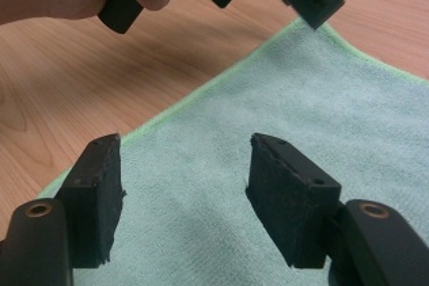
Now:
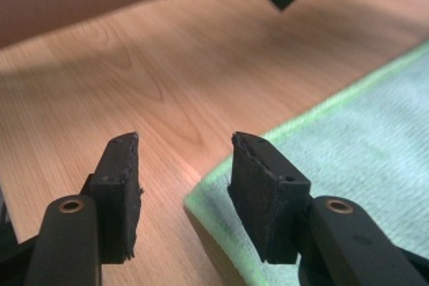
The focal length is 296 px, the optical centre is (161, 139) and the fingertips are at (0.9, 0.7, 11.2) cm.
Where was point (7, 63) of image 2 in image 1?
out of view
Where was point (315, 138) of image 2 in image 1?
[141, 150]
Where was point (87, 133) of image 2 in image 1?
out of view
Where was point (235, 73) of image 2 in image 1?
[93, 101]
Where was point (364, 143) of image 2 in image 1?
[177, 149]
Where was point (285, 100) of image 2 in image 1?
[129, 121]
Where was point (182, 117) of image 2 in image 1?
[40, 143]
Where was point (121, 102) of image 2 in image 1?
out of view
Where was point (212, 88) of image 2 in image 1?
[71, 116]
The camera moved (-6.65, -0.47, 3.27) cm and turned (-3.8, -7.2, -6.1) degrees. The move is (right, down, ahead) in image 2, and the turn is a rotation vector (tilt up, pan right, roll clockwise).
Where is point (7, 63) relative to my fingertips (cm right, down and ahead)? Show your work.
Match in image 1: out of view, so can't triangulate
Depth by eye ≈ 22.1 cm
Right of the camera = (x − centre x) × depth ÷ focal length = (7 − 161) × 22.1 ÷ 296 = -11.5 cm
Down from the camera = (y − centre y) × depth ÷ focal length = (63 − 139) × 22.1 ÷ 296 = -5.7 cm
Offset = (right, down, depth) − fingertips = (-11.5, -5.7, 22.1) − (0.9, 0.7, 11.2) = (-12.4, -6.4, 10.9) cm
Would the fingertips close on that exact spot? no
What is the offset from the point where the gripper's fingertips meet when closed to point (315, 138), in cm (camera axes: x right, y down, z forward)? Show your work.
Match in image 1: (141, 150)
Lens distortion: small
Corrected for the turn = (141, 150) rotated by (3.8, 7.2, 6.1) degrees = (178, 130)
Shift in x = 178 − 315 = -137 px
Pixels from centre = 178 − 161 = 17 px
Depth = (focal length × move right − pixels from centre × move ahead) ÷ shift = (296 × (-6.65) − 17 × 3.27) ÷ (-137) = (-1968.4 − 55.59) ÷ (-137) = -2023.99 ÷ (-137) = 14.8 cm
Right of the camera = (x − centre x) × depth ÷ focal length = (315 − 161) × 14.8 ÷ 296 = 7.7 cm
Down from the camera = (y − centre y) × depth ÷ focal length = (138 − 139) × 14.8 ÷ 296 = -0.1 cm
Offset = (right, down, depth) − fingertips = (7.7, -0.1, 14.8) − (0.9, 0.7, 11.2) = (6.8, -0.8, 3.6) cm
Would the fingertips close on that exact spot? no
